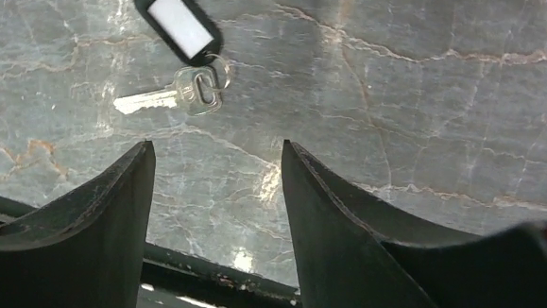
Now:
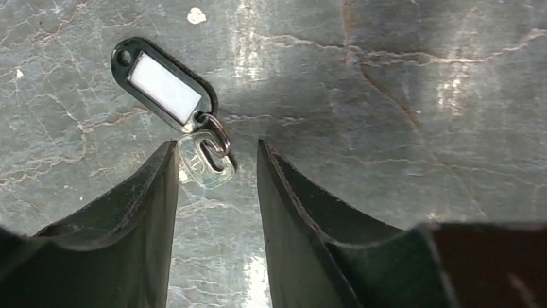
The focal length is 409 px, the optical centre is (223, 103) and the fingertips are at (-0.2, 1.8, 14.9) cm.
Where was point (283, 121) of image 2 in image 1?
[273, 73]
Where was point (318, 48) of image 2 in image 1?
[316, 25]
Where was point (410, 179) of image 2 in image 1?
[349, 132]
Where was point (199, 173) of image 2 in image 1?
[188, 102]
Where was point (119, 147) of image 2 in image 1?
[113, 66]
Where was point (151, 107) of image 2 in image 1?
[162, 37]
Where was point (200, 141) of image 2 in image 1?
[198, 76]
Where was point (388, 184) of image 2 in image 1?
[334, 133]
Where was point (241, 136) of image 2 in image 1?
[234, 78]
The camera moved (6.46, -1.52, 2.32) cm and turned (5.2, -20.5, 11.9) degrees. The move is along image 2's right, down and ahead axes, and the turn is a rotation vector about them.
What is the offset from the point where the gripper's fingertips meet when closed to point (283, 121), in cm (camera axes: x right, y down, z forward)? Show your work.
Match in image 1: (273, 73)
Lens distortion: small
With the camera's turn undone = (273, 73) rotated by (-5.2, 20.5, -11.9) degrees = (430, 82)
Shift in x = 430 − 283 = 147 px
Pixels from centre = 430 − 223 = 207 px
Depth = (focal length × move right − pixels from centre × move ahead) ÷ shift = (409 × 6.46 − 207 × 2.32) ÷ 147 = (2642.14 − 480.24) ÷ 147 = 2161.9 ÷ 147 = 14.7 cm
Right of the camera = (x − centre x) × depth ÷ focal length = (283 − 223) × 14.7 ÷ 409 = 2.2 cm
Down from the camera = (y − centre y) × depth ÷ focal length = (121 − 103) × 14.7 ÷ 409 = 0.6 cm
Offset = (right, down, depth) − fingertips = (2.2, 0.6, 14.7) − (-0.2, 1.8, 14.9) = (2.4, -1.2, -0.2) cm
If I closed now, would that point be between the fingertips? maybe
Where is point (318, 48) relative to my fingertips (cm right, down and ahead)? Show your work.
Match in image 1: (316, 25)
Lens distortion: small
With the camera's turn undone = (316, 25) rotated by (-5.2, 20.5, -11.9) degrees = (469, 18)
Shift in x = 469 − 318 = 151 px
Pixels from centre = 469 − 223 = 246 px
Depth = (focal length × move right − pixels from centre × move ahead) ÷ shift = (409 × 6.46 − 246 × 2.32) ÷ 151 = (2642.14 − 570.72) ÷ 151 = 2071.42 ÷ 151 = 13.7 cm
Right of the camera = (x − centre x) × depth ÷ focal length = (318 − 223) × 13.7 ÷ 409 = 3.2 cm
Down from the camera = (y − centre y) × depth ÷ focal length = (48 − 103) × 13.7 ÷ 409 = -1.8 cm
Offset = (right, down, depth) − fingertips = (3.2, -1.8, 13.7) − (-0.2, 1.8, 14.9) = (3.4, -3.6, -1.2) cm
If I closed now, would that point be between the fingertips? no
